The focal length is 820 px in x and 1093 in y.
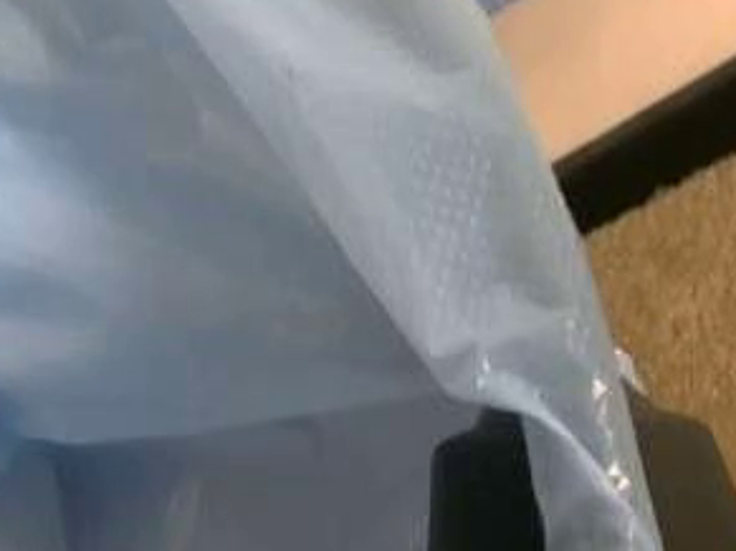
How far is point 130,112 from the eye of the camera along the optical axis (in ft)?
0.421

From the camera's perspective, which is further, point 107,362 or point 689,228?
point 689,228

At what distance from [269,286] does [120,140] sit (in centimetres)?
2.7

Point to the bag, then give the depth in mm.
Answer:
[168, 243], 134 mm

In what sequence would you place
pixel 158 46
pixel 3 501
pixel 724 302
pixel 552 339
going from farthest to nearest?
pixel 724 302
pixel 3 501
pixel 158 46
pixel 552 339

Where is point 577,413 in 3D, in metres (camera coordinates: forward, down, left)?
(0.094, 0.012, -0.025)

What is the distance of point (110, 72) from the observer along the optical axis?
0.127 m

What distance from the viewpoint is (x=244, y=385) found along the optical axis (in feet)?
0.462

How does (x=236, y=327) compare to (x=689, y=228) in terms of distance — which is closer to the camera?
(x=236, y=327)

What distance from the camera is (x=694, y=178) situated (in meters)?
0.500

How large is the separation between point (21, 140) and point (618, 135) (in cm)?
40.9

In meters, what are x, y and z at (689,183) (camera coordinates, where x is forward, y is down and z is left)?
(0.500, -0.044, -0.201)

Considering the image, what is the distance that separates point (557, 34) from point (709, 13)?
85 millimetres

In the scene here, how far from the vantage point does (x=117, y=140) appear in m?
0.131

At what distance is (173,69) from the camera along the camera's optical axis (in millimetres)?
122

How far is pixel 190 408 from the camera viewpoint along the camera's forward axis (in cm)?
14.6

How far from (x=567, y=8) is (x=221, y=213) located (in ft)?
1.168

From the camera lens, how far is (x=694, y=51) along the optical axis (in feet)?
1.508
